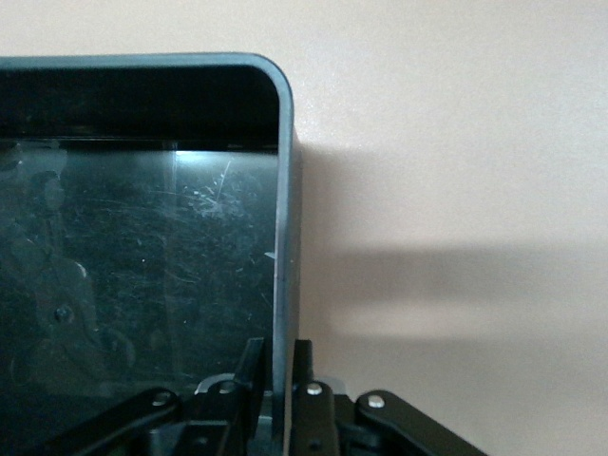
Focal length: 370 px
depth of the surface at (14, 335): 8.8 inches
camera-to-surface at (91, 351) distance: 8.7 inches
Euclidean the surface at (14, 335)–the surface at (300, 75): 9.1 inches
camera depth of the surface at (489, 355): 7.9 inches
